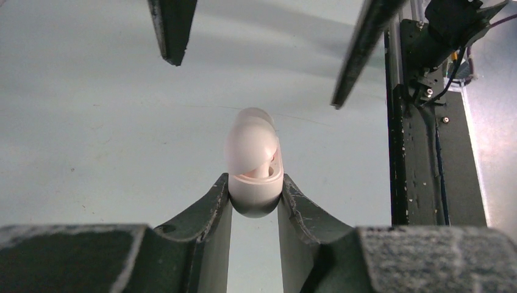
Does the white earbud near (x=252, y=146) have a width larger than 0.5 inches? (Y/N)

Y.

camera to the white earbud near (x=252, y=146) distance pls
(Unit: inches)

4.4 inches.

